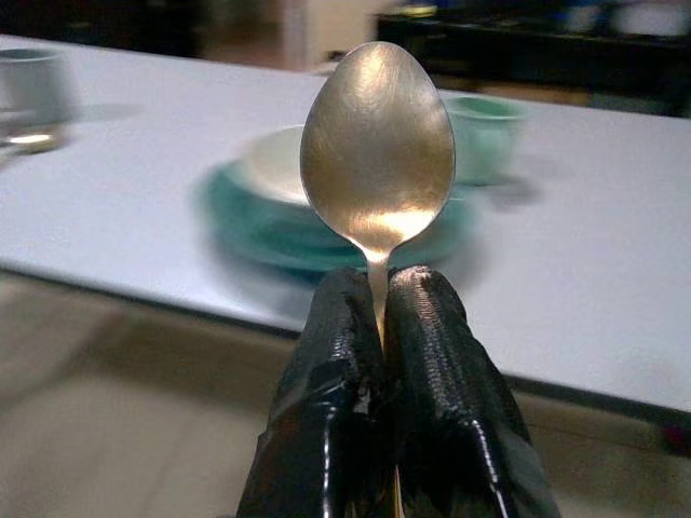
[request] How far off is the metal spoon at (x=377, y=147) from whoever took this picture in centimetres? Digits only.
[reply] 11.7
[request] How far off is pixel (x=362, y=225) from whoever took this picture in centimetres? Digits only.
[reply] 12.3
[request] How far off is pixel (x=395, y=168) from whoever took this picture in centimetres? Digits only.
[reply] 11.6
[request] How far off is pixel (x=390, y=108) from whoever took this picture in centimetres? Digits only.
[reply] 11.5
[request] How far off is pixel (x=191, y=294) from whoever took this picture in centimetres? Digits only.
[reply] 29.1
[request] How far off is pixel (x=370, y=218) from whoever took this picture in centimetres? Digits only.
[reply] 12.2
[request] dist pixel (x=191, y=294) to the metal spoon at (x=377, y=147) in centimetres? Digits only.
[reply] 21.4
